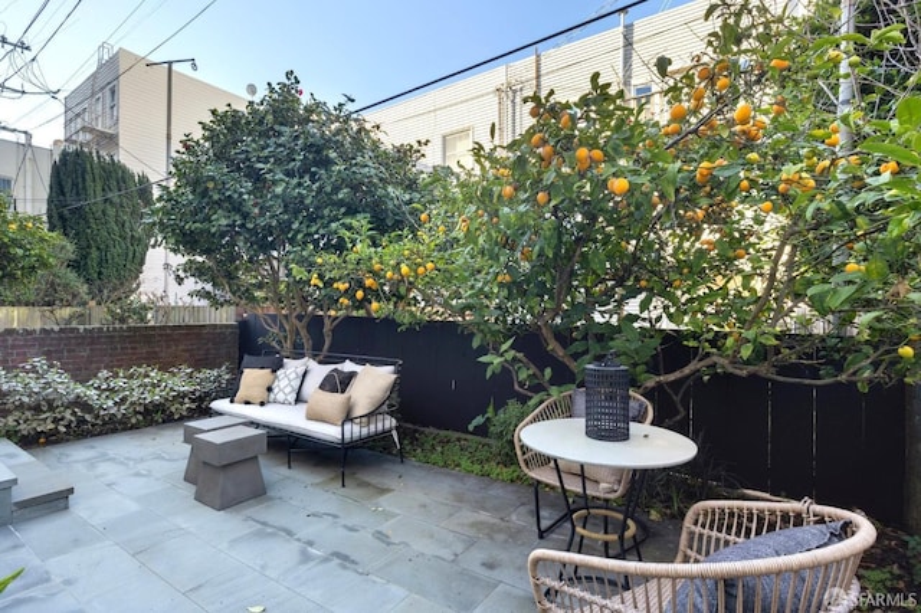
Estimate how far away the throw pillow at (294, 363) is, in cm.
508.2
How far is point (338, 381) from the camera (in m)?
4.43
